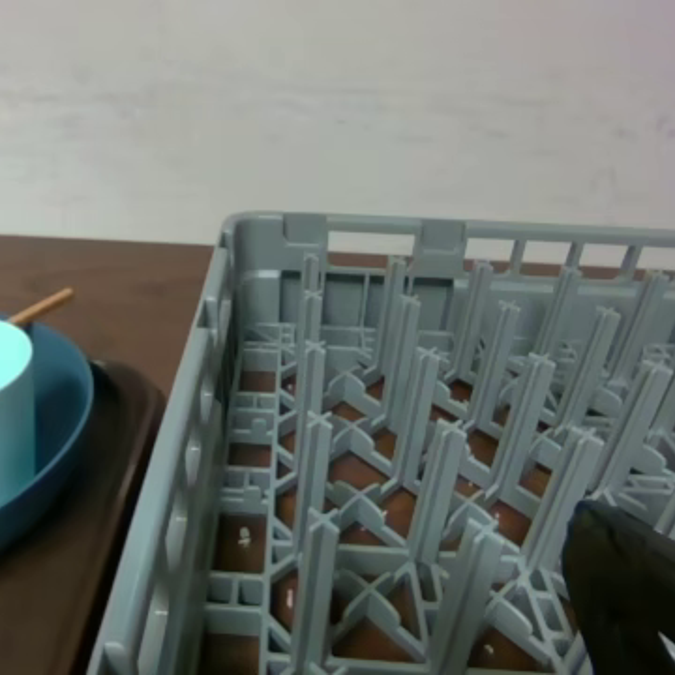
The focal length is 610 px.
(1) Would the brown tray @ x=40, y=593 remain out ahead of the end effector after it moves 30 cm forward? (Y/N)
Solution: N
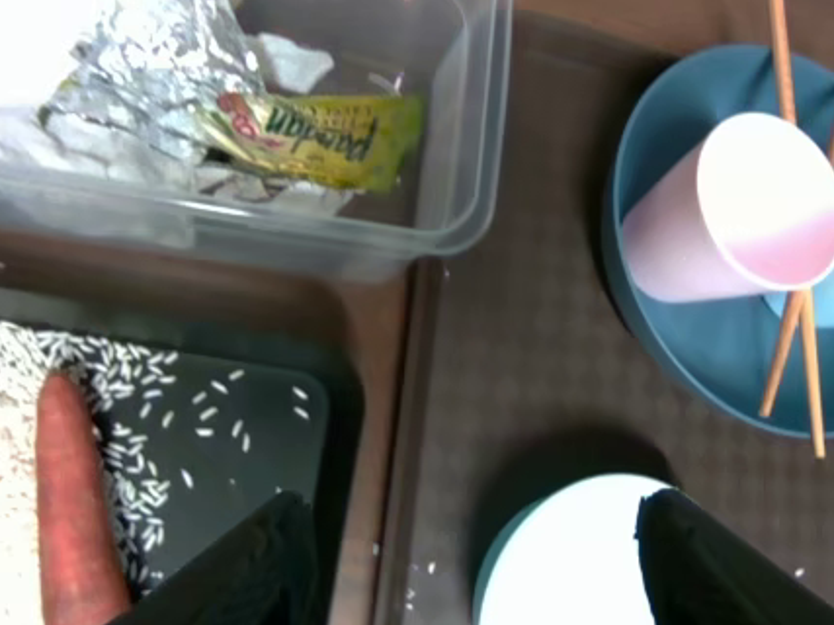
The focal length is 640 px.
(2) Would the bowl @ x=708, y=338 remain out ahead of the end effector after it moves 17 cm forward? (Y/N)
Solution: Y
